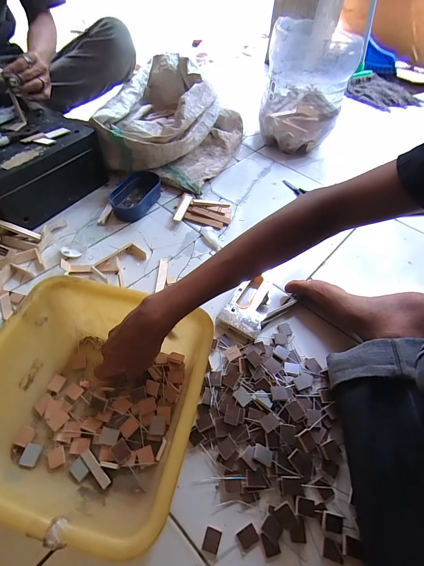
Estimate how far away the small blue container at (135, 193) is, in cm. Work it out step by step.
Endpoints: (156, 174), (116, 217)
Actual size ≈ 14.8 cm
Apparent size = √((156 - 116)² + (217 - 174)²) = 59 px
Focal length ≈ 280 px
Depth = focal length · actual size / apparent size = 280 · 14.8 / 59 = 70.2 cm
